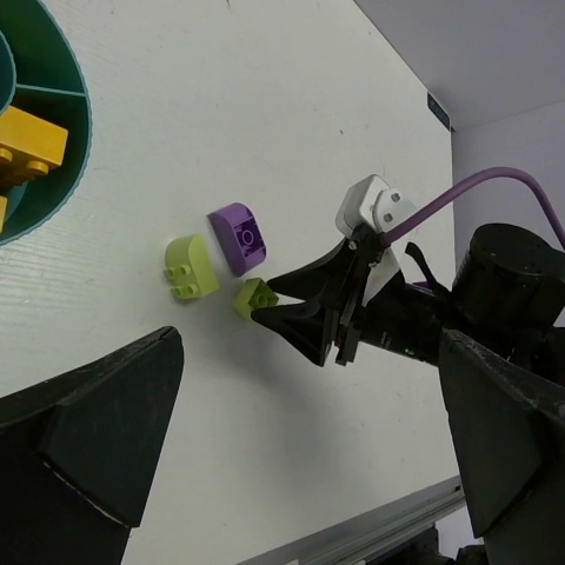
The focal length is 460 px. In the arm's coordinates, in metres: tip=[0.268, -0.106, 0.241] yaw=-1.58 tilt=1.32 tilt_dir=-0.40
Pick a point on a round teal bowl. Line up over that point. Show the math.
Round teal bowl: at (47, 79)
Where the gripper would land: (8, 362)
Error right in the picture ≈ -0.034 m (as if seen from straight overhead; perspective puts the point's pixel right of the landing spot)
Error up in the picture ≈ 0.141 m
Picture right, in the arm's axes = (cos(yaw), sin(yaw)) = (cos(-1.58), sin(-1.58)) = (-0.009, -1.000)
Picture up, in the arm's axes = (-sin(yaw), cos(yaw)) = (1.000, -0.009)
Move = error right × picture right + error up × picture up = -0.034 × (-0.009, -1.000) + 0.141 × (1.000, -0.009) = (0.141, 0.033) m
New position = tip + move = (0.268, -0.106) + (0.141, 0.033) = (0.409, -0.073) m
Distance to move = √(0.141² + 0.033²) = 0.145 m
Lined up before the move (within 0.02 m)? 0.145 ≥ 0.02, so no
